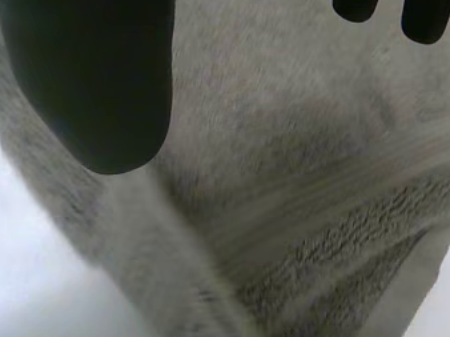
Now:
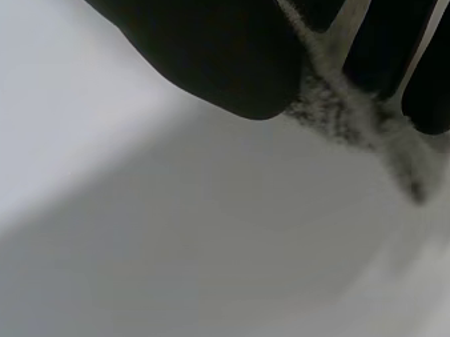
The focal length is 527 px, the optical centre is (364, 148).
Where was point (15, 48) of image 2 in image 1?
out of view
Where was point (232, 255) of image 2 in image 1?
out of view
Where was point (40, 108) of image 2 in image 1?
out of view
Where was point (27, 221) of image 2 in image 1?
out of view
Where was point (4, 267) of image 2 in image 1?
out of view
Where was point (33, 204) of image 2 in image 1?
out of view
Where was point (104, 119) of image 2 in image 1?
out of view
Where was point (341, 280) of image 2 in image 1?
out of view
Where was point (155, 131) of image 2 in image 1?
out of view
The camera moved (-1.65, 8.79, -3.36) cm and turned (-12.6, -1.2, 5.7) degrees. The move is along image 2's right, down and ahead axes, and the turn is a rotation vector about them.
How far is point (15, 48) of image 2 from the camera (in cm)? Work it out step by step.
In image 1: out of view, so can't triangulate
Depth by eye ≈ 16.3 cm
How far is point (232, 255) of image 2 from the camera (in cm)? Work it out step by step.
In image 1: out of view, so can't triangulate
Depth by eye ≈ 17.4 cm
